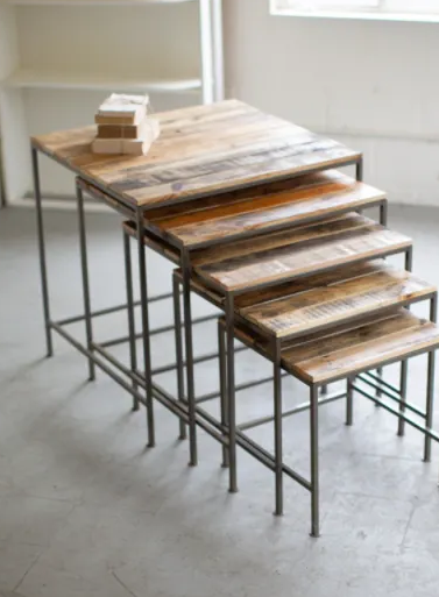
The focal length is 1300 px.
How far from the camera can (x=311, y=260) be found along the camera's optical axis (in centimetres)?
429

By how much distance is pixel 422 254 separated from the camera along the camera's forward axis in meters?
6.19

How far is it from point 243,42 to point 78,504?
3205mm

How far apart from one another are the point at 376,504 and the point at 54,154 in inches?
67.0

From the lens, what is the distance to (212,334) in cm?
548

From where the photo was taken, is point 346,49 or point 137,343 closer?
point 137,343

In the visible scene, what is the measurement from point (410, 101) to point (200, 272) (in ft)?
9.16

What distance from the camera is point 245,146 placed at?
478cm

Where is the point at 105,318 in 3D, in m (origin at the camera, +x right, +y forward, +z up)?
(-0.50, 5.68, -0.09)

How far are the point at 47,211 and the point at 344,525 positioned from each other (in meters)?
3.24

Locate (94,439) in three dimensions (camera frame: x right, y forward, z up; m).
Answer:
(-0.46, 4.76, -0.52)

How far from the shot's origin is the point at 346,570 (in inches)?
157

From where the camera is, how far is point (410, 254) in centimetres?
453

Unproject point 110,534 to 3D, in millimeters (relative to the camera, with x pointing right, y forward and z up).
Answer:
(-356, 4201, -768)

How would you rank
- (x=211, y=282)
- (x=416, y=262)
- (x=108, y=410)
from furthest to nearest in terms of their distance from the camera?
(x=416, y=262) > (x=108, y=410) > (x=211, y=282)

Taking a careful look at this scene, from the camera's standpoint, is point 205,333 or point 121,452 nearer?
point 121,452

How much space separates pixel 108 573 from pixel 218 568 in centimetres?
34

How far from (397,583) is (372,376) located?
98cm

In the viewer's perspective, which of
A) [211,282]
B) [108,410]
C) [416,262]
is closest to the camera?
[211,282]

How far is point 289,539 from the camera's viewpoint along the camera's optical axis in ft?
13.6

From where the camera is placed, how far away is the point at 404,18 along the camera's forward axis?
6.50 metres

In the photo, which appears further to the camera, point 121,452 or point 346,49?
point 346,49

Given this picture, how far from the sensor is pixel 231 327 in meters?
4.16
